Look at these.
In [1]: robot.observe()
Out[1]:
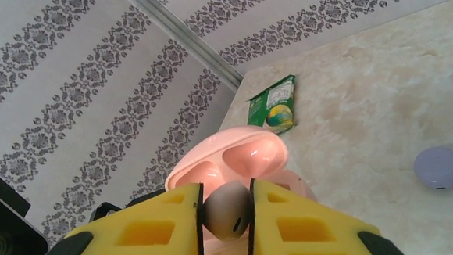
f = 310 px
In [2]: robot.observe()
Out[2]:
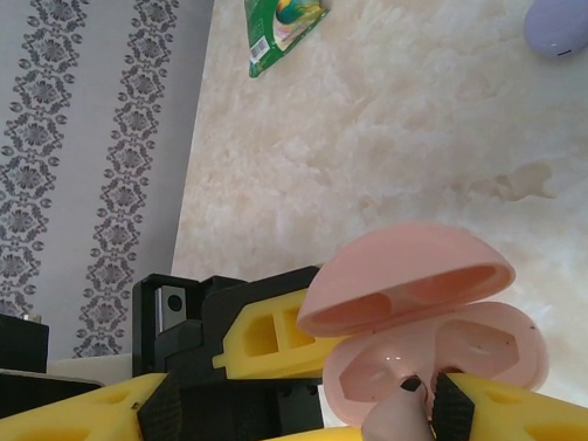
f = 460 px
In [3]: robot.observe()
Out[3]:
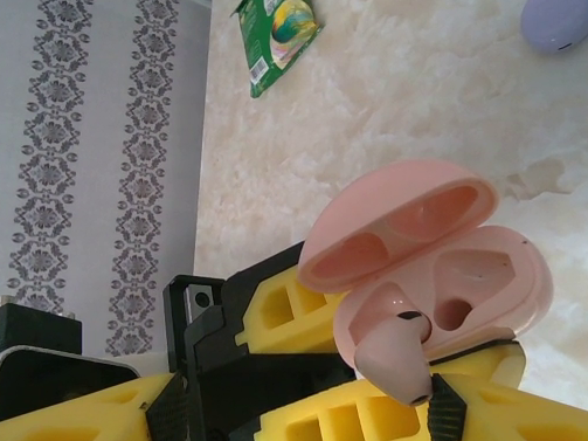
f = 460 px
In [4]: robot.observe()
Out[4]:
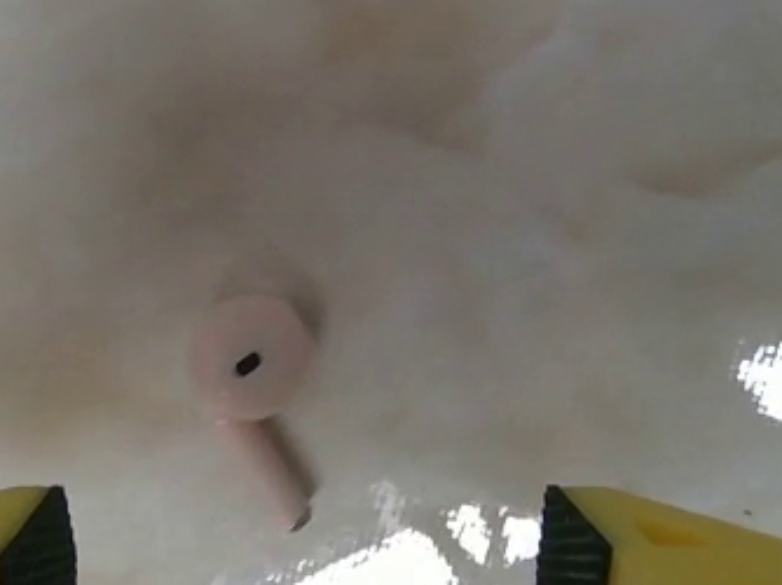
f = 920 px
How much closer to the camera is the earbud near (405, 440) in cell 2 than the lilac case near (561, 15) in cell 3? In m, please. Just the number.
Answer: 0.217
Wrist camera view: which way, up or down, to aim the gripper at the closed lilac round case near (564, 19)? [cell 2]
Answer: up
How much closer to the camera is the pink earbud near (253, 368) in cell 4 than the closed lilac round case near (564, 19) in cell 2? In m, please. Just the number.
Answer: 0.178
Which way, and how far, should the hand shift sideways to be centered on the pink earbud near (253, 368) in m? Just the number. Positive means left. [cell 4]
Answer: 0.007
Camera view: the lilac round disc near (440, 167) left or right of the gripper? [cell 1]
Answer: right
